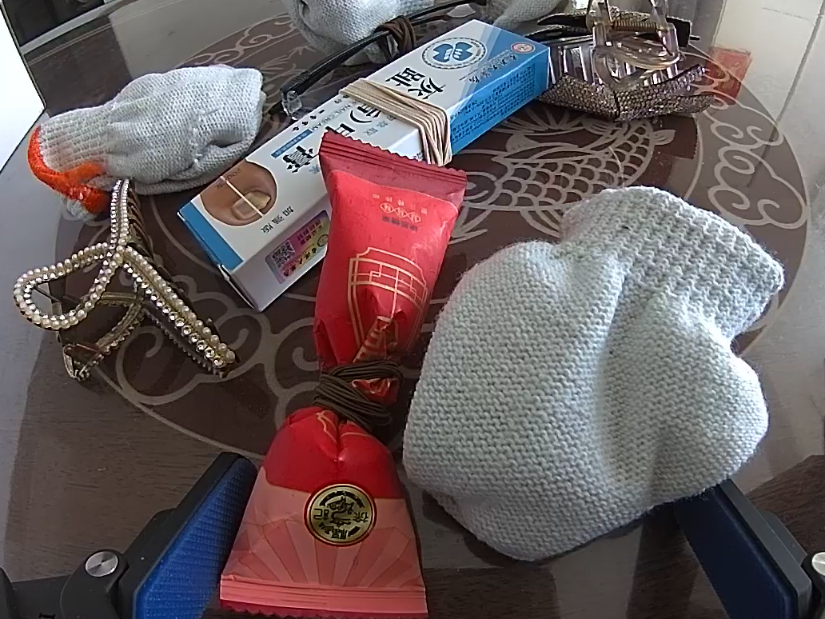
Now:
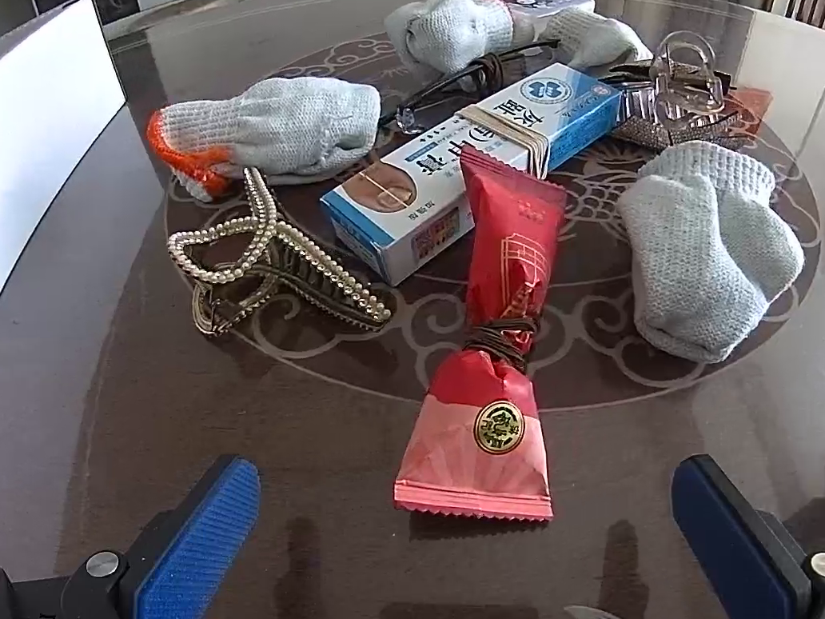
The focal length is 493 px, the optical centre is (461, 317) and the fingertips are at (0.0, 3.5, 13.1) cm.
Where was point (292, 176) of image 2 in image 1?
[169, 183]
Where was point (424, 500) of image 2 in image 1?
[256, 599]
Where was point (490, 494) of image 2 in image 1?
[343, 589]
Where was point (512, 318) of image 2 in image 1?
[366, 363]
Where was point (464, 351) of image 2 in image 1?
[303, 411]
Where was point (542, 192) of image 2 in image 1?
[427, 183]
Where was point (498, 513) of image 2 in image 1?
[351, 612]
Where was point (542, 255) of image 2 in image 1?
[410, 273]
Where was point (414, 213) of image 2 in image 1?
[269, 223]
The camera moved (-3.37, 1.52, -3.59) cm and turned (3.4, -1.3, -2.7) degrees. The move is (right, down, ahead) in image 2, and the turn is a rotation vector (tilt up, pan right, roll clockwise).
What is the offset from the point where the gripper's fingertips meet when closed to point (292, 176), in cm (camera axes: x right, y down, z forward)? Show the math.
Same point in image 1: (169, 183)
Lens distortion: too large to triangulate
Depth by eye ≈ 20.9 cm
Right of the camera ≈ -7.7 cm
Down from the camera ≈ -6.4 cm
Offset = (right, down, depth) - fingertips = (-7.7, -6.4, 20.9) - (0.0, 3.5, 13.1) = (-7.7, -9.9, 7.8) cm
Is that point where the fingertips would close? no
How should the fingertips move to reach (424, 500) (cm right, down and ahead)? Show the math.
Same point in image 1: (256, 599)
Lens distortion: too large to triangulate
Depth by eye ≈ 11.6 cm
Right of the camera ≈ -0.9 cm
Down from the camera ≈ 4.5 cm
Offset = (right, down, depth) - fingertips = (-0.9, 4.5, 11.6) - (0.0, 3.5, 13.1) = (-0.9, 1.0, -1.5) cm
Is that point where the fingertips would close? yes
